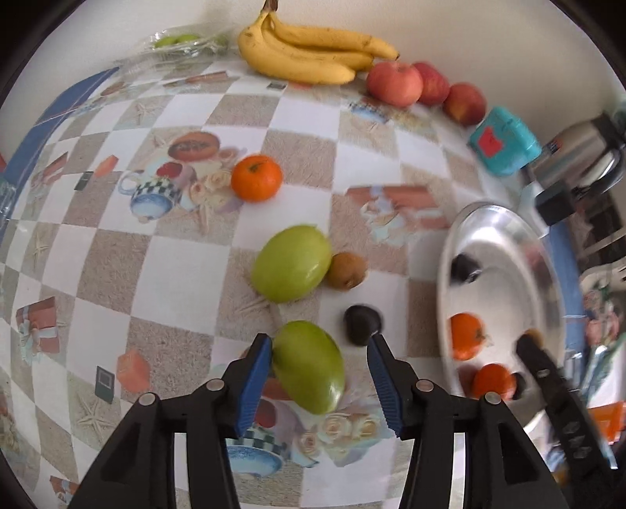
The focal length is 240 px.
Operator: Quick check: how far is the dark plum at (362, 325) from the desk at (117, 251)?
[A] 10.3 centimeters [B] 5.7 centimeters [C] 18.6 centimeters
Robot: C
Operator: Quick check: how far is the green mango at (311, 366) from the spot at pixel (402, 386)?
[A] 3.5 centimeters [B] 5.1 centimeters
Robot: B
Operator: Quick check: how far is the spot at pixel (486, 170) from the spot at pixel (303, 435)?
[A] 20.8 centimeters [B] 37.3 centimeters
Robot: B
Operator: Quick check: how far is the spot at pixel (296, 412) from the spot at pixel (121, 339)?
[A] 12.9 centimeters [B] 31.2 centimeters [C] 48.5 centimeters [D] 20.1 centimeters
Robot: A
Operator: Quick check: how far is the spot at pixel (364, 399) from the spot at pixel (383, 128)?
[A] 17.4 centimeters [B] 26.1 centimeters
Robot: B
